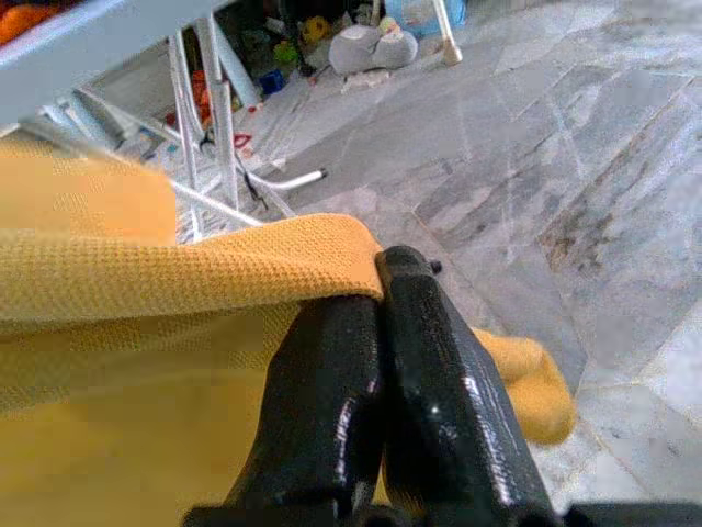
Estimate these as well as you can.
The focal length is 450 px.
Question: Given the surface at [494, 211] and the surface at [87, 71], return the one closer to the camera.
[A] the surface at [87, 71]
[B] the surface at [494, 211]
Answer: A

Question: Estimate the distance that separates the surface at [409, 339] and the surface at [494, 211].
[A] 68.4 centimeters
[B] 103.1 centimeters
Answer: B

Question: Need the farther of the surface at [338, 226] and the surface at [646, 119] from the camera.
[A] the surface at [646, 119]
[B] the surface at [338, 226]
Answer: A

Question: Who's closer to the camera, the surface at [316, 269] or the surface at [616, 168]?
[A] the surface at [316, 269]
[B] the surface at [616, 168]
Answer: A

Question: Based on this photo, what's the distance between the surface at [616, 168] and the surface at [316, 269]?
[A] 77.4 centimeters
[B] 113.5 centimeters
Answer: B

